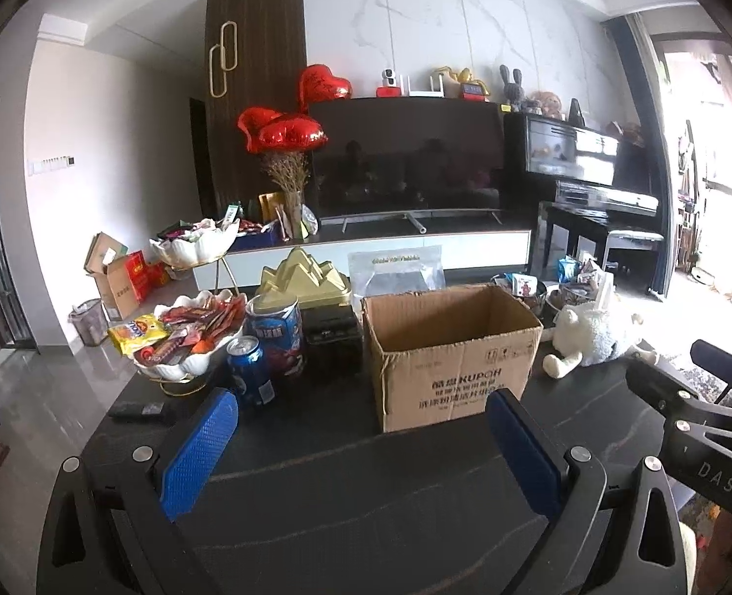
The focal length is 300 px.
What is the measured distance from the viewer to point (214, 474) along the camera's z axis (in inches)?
13.28

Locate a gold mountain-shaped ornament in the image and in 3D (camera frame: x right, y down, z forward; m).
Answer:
(304,278), at (-0.125, -0.038, 0.601)

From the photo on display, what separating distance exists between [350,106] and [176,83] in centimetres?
279.8

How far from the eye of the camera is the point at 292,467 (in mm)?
358

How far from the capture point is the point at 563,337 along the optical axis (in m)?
0.51

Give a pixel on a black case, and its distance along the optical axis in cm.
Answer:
[331,332], 54.5 cm

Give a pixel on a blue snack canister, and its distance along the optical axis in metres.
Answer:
[277, 332], 0.487 metres

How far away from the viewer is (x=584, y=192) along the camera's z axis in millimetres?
1311

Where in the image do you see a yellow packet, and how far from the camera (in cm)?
(137, 332), 45.4 cm

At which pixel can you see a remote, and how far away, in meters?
(137,411), 0.419 meters

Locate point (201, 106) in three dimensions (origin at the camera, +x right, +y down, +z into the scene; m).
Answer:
(-2.134, -2.528, 2.914)

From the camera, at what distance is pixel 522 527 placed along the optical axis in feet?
0.79

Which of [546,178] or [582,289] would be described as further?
[546,178]

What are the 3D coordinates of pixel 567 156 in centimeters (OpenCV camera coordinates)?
(131.4, -92.4, 148.3)

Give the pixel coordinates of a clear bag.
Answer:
(397,271)

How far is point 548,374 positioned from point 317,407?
42.3 centimetres

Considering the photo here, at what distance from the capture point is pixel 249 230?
1517 mm

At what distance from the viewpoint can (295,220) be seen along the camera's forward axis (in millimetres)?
1602

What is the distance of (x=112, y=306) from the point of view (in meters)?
1.67

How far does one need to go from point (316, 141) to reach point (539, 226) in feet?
4.34

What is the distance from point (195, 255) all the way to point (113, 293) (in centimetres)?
191.0

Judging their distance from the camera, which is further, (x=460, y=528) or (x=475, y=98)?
(x=475, y=98)
